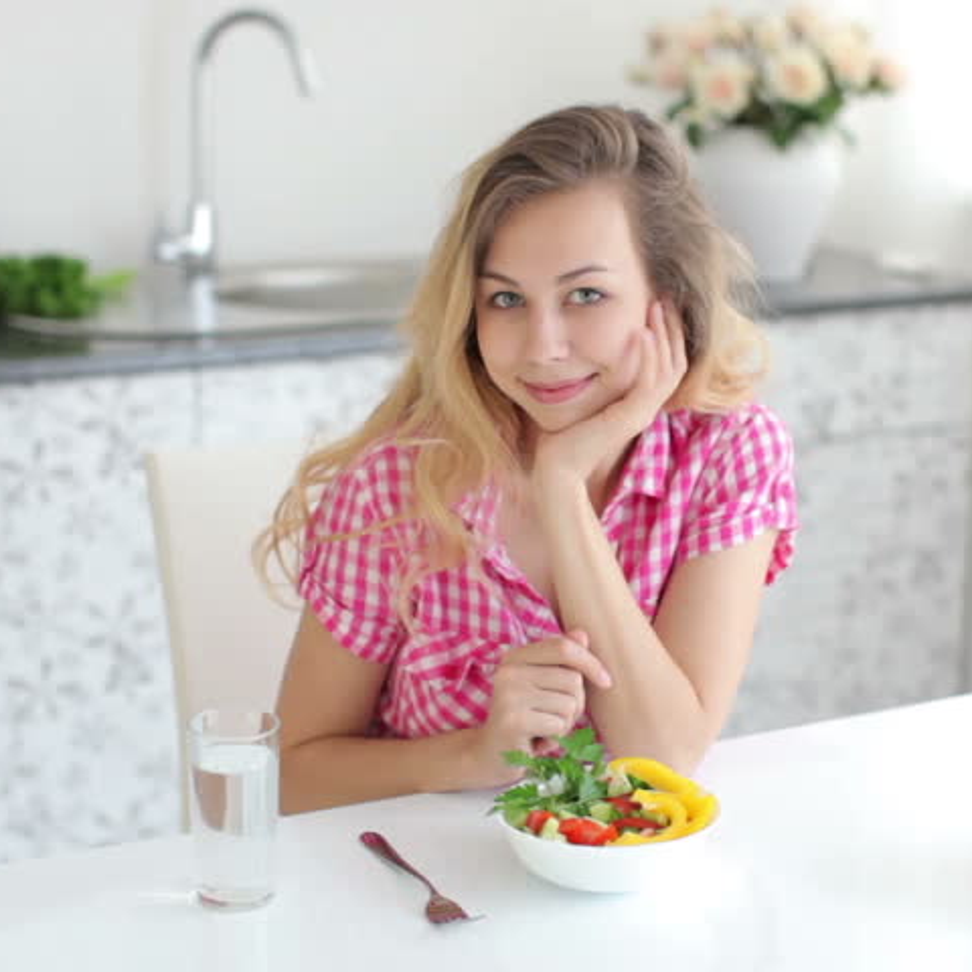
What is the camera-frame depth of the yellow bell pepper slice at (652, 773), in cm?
133.8
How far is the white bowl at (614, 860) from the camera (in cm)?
121.9
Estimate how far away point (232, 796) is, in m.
1.200
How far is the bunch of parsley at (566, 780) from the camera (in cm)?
127.5
